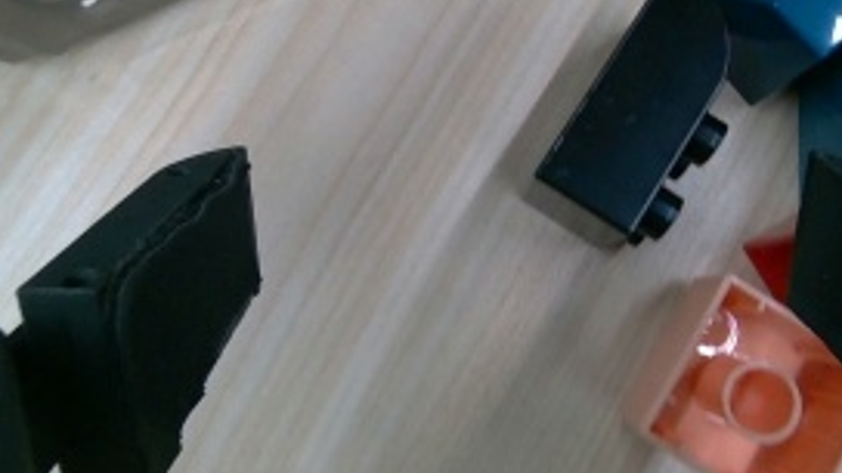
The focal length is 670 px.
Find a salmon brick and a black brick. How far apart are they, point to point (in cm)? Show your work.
Salmon brick: pixel (744, 397), depth ~ 11.7 cm
Black brick: pixel (636, 112), depth ~ 11.7 cm
Gap in the image plane ~ 5.3 cm
Depth gap = 11.7 - 11.7 = 0.0 cm
Straight-line distance = sqrt(gap in the image plane**2 + depth gap**2) = sqrt(5.3**2 + 0.0**2) = 5.3 cm
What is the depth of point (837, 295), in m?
0.087
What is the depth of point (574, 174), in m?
0.115
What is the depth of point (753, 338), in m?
0.119
